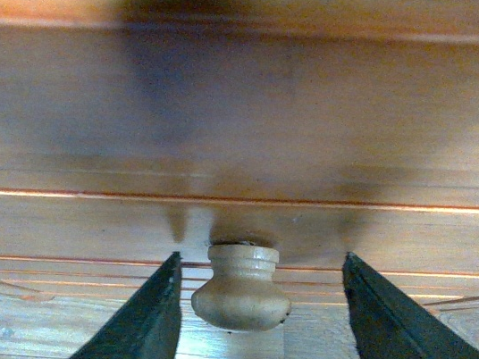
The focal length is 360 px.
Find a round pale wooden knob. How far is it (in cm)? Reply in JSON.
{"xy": [240, 288], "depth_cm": 8.7}
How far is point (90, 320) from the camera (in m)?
0.39
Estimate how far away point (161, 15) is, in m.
0.03
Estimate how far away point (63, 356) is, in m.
0.37
